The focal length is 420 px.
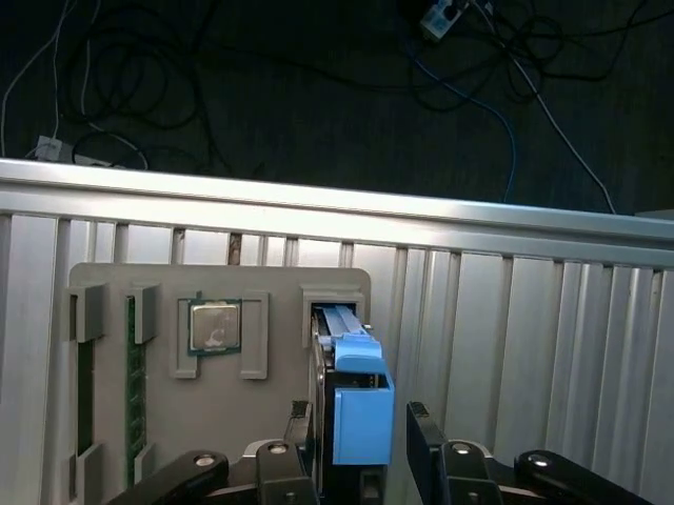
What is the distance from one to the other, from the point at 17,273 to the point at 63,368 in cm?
7.3

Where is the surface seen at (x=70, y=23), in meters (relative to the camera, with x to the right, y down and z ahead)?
(-0.687, -0.605, 1.062)

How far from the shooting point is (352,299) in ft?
0.824

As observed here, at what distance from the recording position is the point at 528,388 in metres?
0.305

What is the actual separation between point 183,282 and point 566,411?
0.292m

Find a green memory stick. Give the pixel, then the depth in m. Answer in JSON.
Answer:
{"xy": [135, 380], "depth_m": 0.266}

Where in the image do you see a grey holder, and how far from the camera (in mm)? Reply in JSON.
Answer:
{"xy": [275, 289], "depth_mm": 285}

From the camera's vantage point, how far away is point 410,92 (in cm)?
109.7

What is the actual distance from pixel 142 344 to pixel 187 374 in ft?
0.119

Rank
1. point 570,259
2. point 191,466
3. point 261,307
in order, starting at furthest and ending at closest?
point 570,259 → point 261,307 → point 191,466

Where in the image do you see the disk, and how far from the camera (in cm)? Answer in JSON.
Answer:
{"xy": [355, 395], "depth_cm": 14.1}

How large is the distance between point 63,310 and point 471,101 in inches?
43.24

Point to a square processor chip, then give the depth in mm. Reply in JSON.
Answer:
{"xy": [213, 327], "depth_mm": 276}

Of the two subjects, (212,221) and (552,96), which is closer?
(212,221)

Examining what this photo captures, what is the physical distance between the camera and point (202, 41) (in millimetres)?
1067

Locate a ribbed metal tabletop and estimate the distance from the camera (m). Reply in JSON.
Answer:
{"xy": [527, 348], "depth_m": 0.304}

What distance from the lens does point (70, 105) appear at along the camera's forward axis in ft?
3.505

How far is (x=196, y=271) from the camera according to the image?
11.15 inches

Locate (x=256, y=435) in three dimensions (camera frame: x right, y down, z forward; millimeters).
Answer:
(-56, 123, 289)

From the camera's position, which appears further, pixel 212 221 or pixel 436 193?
pixel 436 193

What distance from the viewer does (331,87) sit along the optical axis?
1084 millimetres

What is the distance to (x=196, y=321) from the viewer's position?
0.898ft
